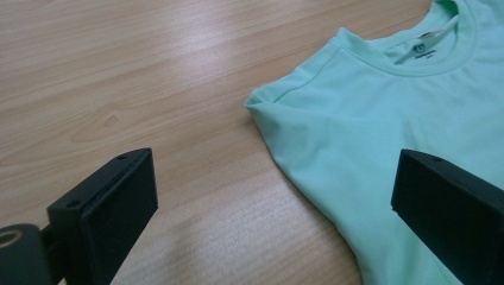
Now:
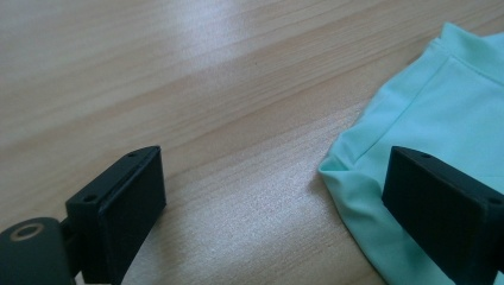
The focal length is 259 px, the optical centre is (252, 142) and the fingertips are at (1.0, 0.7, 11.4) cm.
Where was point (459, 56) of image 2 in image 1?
[346, 47]
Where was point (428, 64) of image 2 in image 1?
[327, 52]
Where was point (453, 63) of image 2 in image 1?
[342, 52]
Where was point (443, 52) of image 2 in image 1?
[337, 45]
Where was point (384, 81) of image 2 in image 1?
[300, 63]
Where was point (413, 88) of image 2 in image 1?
[316, 67]
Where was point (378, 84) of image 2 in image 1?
[297, 66]
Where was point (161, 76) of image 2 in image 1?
[148, 59]
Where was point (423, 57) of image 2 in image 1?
[324, 48]
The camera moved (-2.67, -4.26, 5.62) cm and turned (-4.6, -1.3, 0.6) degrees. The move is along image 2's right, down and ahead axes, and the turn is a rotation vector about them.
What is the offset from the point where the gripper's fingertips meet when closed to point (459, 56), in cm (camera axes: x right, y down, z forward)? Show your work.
Match in image 1: (346, 47)
Lens distortion: small
Without the rotation = (346, 47) rotated by (4.6, 1.3, -0.6) degrees = (355, 21)
Parallax in x = 355 - 459 = -104 px
Pixels from centre = 355 - 252 = 103 px
Depth = (focal length * move right - pixels from centre * move ahead) / parallax = (259 * (-2.67) - 103 * 5.62) / (-104) = (-691.53 - 578.86) / (-104) = -1270.39 / (-104) = 12.2 cm
Right of the camera ~ 9.9 cm
Down from the camera ~ -4.1 cm
From the fingertips = (right, down, depth) - fingertips = (9.9, -4.1, 12.2) - (1.0, 0.7, 11.4) = (8.9, -4.8, 0.8) cm
Would the fingertips close on that exact spot? no
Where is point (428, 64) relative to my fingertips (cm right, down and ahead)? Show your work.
Match in image 1: (327, 52)
Lens distortion: small
Without the rotation = (327, 52) rotated by (4.6, 1.3, -0.6) degrees = (335, 26)
Parallax in x = 335 - 428 = -93 px
Pixels from centre = 335 - 252 = 83 px
Depth = (focal length * move right - pixels from centre * move ahead) / parallax = (259 * (-2.67) - 83 * 5.62) / (-93) = (-691.53 - 466.46) / (-93) = -1157.99 / (-93) = 12.5 cm
Right of the camera = (x - centre x) * depth / focal length = (428 - 252) * 12.5 / 259 = 8.5 cm
Down from the camera = (y - centre y) * depth / focal length = (64 - 142) * 12.5 / 259 = -3.8 cm
From the fingertips = (right, down, depth) - fingertips = (8.5, -3.8, 12.5) - (1.0, 0.7, 11.4) = (7.5, -4.5, 1.1) cm
Would the fingertips close on that exact spot? no
